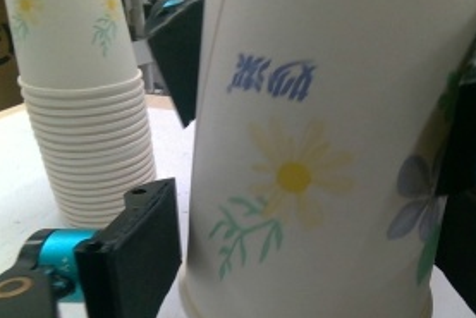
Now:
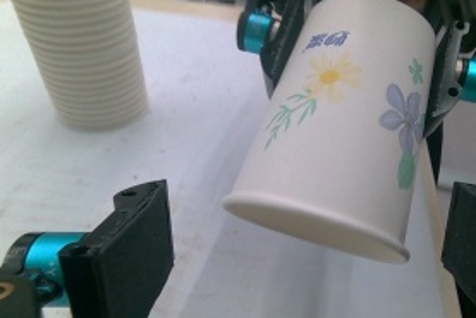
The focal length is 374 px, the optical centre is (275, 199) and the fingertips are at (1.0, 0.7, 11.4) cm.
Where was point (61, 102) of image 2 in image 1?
[63, 202]
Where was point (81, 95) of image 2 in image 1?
[85, 195]
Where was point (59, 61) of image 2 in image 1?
[66, 160]
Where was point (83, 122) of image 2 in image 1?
[84, 223]
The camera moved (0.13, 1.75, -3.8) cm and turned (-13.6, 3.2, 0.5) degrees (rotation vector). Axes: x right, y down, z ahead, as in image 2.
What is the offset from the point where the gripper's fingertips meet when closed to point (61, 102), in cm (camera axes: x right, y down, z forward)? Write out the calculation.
In image 1: (63, 202)
Lens distortion: small
Corrected for the turn = (63, 202) rotated by (13.6, -3.2, -0.5) degrees = (28, 112)
Shift in x = 28 - 61 = -33 px
Pixels from centre = 28 - 275 = -247 px
Depth = (focal length * move right - pixels from centre * move ahead) / shift = (374 * 0.13 - (-247) * (-3.8)) / (-33) = (48.62 - 938.6) / (-33) = -889.98 / (-33) = 27.0 cm
Right of the camera ~ -15.6 cm
Down from the camera ~ -7.1 cm
Offset = (right, down, depth) - fingertips = (-15.6, -7.1, 27.0) - (1.0, 0.7, 11.4) = (-16.6, -7.8, 15.6) cm
Between the fingers? no
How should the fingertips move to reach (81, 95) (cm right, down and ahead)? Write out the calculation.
In image 1: (85, 195)
Lens distortion: small
Corrected for the turn = (85, 195) rotated by (13.6, -3.2, -0.5) degrees = (51, 105)
Shift in x = 51 - 81 = -30 px
Pixels from centre = 51 - 275 = -224 px
Depth = (focal length * move right - pixels from centre * move ahead) / shift = (374 * 0.13 - (-224) * (-3.8)) / (-30) = (48.62 - 851.2) / (-30) = -802.58 / (-30) = 26.8 cm
Right of the camera = (x - centre x) * depth / focal length = (81 - 275) * 26.8 / 374 = -13.9 cm
Down from the camera = (y - centre y) * depth / focal length = (95 - 199) * 26.8 / 374 = -7.5 cm
Offset = (right, down, depth) - fingertips = (-13.9, -7.5, 26.8) - (1.0, 0.7, 11.4) = (-14.9, -8.2, 15.4) cm
Between the fingers? no
